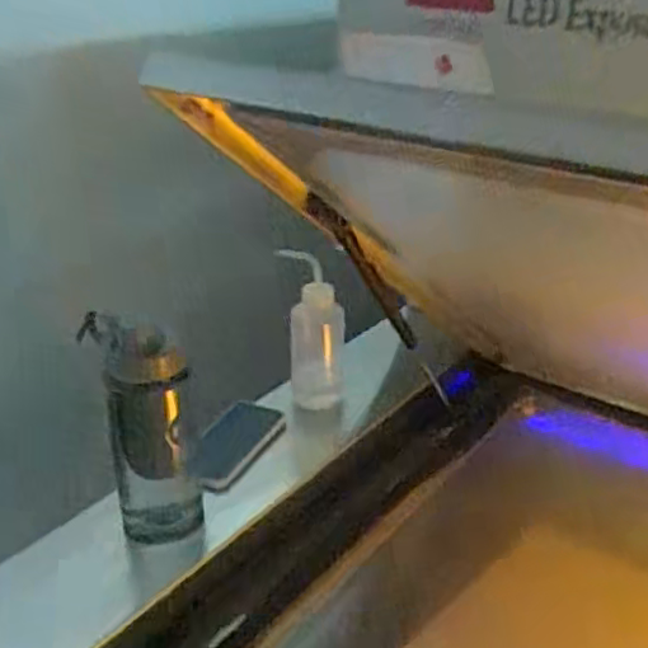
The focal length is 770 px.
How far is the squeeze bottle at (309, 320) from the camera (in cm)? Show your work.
Opposite edges: (305, 252), (325, 409)
Real size ~ 22.3 cm
Size in pixels = sqrt((325 - 305)**2 + (409 - 252)**2) = 158 px
Distance = focal length * real size / size in pixels = 770 * 22.3 / 158 = 108.7 cm
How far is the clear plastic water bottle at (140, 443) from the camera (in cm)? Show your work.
Opposite edges: (114, 315), (171, 542)
Real size ~ 24.7 cm
Size in pixels = sqrt((171 - 114)**2 + (542 - 315)**2) = 234 px
Distance = focal length * real size / size in pixels = 770 * 24.7 / 234 = 81.3 cm
